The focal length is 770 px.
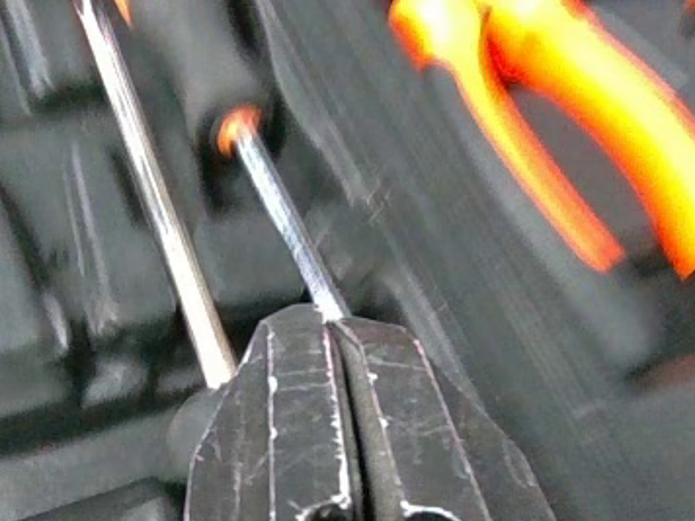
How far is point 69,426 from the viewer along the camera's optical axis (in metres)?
0.13

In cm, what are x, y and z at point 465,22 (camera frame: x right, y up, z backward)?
(2.5, 5.1, -17.2)

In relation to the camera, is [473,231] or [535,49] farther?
[535,49]

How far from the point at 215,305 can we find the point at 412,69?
66mm

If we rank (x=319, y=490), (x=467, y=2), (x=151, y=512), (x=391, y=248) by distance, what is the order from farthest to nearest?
(x=467, y=2) > (x=391, y=248) > (x=151, y=512) > (x=319, y=490)

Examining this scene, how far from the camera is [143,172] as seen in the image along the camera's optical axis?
0.14m

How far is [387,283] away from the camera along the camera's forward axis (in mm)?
137

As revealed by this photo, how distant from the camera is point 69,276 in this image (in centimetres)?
13.4

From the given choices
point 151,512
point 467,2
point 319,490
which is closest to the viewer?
point 319,490

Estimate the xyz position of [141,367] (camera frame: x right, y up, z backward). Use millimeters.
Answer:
(-36, -19, -132)

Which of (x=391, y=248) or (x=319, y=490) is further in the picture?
(x=391, y=248)

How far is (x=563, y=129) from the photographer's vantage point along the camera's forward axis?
0.17 meters

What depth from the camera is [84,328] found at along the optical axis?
0.424 ft

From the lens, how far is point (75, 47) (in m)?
0.16

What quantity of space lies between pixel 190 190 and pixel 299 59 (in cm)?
3.7

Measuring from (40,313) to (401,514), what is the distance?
87 millimetres

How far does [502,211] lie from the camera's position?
0.14 metres

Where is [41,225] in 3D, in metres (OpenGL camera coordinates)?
(-0.057, 0.007, -0.141)

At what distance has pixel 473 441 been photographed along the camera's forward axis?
0.07 m

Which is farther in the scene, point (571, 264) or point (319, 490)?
point (571, 264)

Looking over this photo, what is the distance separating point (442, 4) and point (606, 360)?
86mm

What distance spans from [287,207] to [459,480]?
85 mm

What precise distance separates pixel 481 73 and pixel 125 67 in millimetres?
73
